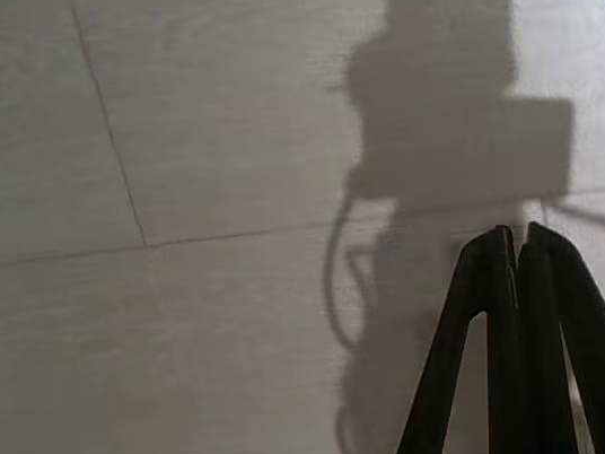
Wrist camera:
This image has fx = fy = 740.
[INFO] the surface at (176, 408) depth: 22.5 inches
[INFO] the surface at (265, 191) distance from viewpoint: 19.8 inches
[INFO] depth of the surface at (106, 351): 22.7 inches
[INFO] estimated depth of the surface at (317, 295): 20.1 inches
